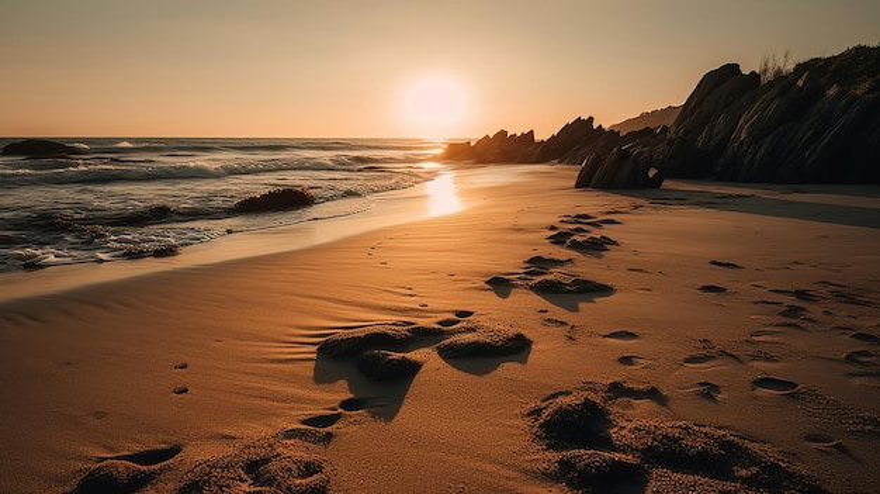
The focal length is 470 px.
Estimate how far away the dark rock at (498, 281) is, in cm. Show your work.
Edge pixels: (485, 280), (512, 281)
Real size ≈ 26.5 cm
Apparent size = √((512 − 485)² + (281 − 280)²) = 27 px
Distance = focal length × real size / apparent size = 470 × 26.5 / 27 = 461.3 cm
